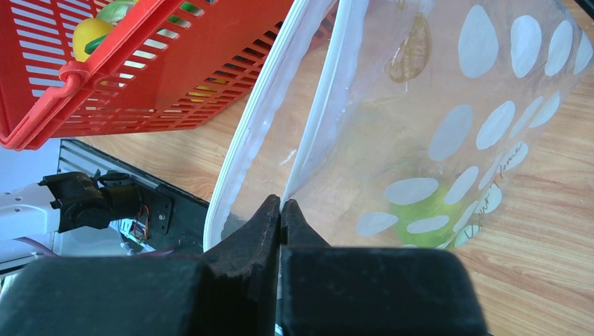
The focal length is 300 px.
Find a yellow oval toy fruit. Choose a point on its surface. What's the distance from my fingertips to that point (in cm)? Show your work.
Where the fingertips would meet: at (281, 202), depth ≈ 14.9 cm
Yellow oval toy fruit: at (92, 28), depth ≈ 35.0 cm
Ahead = object depth − fingertip depth = 35.0 − 14.9 = 20.1 cm
Right of the fingertips ≈ -23.2 cm
Down from the fingertips ≈ -18.0 cm
Total distance = √(ahead² + right² + down²) = √(20.1² + (-23.2)² + (-18.0)²) = 35.6 cm
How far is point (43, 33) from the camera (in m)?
0.363
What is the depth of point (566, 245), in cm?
27.9
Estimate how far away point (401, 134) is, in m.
0.176
